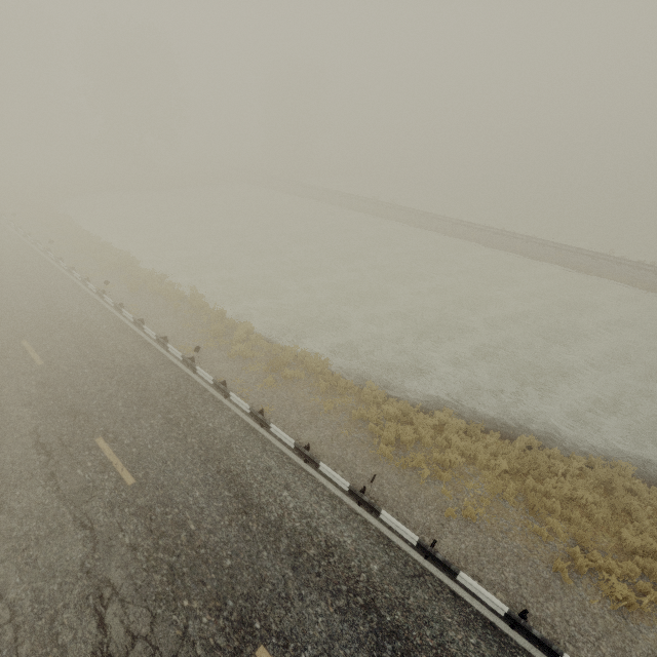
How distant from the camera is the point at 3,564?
732 centimetres

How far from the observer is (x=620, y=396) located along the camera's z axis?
1474cm

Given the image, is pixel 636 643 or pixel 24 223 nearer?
pixel 636 643

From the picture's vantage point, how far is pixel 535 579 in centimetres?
802

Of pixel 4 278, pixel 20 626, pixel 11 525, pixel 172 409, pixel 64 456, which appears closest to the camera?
pixel 20 626

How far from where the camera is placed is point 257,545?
795 cm

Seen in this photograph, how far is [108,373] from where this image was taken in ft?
41.2

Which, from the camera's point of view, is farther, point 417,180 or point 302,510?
point 417,180

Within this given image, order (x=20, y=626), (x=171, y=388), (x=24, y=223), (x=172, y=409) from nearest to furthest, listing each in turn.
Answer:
(x=20, y=626) → (x=172, y=409) → (x=171, y=388) → (x=24, y=223)

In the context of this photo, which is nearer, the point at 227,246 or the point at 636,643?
the point at 636,643

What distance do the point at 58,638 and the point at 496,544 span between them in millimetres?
9923

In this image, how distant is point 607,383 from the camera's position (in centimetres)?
1549

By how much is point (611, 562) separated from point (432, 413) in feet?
19.7

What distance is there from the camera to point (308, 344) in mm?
16250

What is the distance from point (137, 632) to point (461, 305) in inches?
824

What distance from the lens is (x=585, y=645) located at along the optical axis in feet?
23.1

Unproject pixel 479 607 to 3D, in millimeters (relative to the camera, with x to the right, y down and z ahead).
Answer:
(3383, 6227, 7340)
